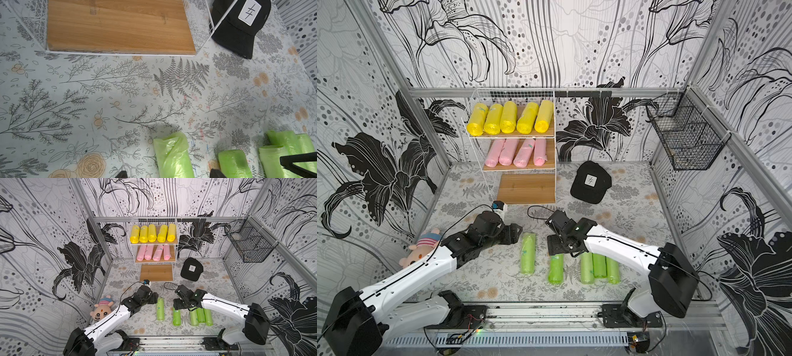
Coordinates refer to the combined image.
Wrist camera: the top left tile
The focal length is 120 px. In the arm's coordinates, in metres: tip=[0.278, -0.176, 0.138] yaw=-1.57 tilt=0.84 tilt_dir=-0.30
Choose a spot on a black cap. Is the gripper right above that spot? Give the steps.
Black cap: pixel (236, 34)
Going straight down, the gripper lands at: (144, 160)
Error right in the picture ≈ 0.242 m
Error up in the picture ≈ 0.321 m
Picture right, in the arm's axes = (cos(yaw), sin(yaw)) = (cos(-1.57), sin(-1.57)) = (0.001, -1.000)
Picture up, in the arm's axes = (-sin(yaw), cos(yaw)) = (1.000, 0.001)
Move = error right * picture right + error up * picture up = 0.242 * (0.001, -1.000) + 0.321 * (1.000, 0.001) = (0.321, -0.242) m
New position = tip + move = (0.278, -0.176) + (0.321, -0.242) = (0.599, -0.418) m
Distance to move = sqrt(0.321^2 + (-0.242)^2) = 0.402 m
Lined up (within 0.02 m)? 0.402 >= 0.02, so no
